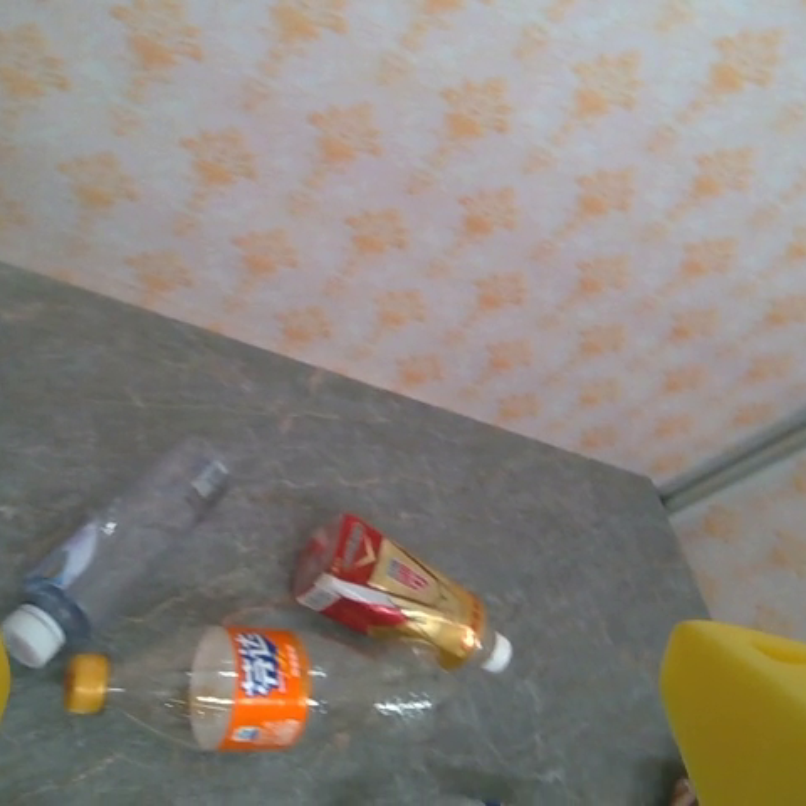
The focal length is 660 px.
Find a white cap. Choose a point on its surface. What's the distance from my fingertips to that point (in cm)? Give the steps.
Where the fingertips would meet: pixel (332, 649), depth ≈ 9.4 cm
White cap: pixel (32, 633), depth ≈ 35.5 cm
Forward = object depth - fingertip depth = 35.5 - 9.4 = 26.1 cm
Right of the fingertips ≈ -15.9 cm
Down from the fingertips ≈ 8.9 cm
Total distance = √(forward² + right² + down²) = √(26.1² + (-15.9)² + 8.9²) = 31.8 cm
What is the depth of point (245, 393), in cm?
59.8
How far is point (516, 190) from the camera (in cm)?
53.3
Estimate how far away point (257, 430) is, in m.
0.58
